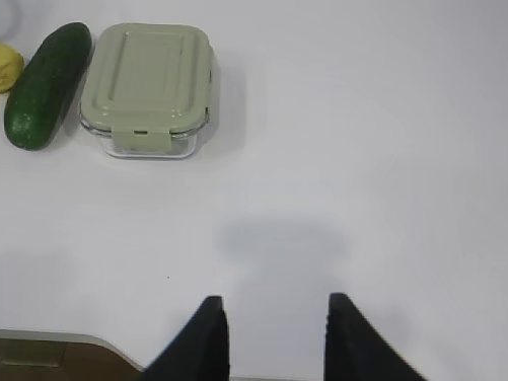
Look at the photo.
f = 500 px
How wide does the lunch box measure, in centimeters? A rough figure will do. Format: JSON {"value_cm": 11}
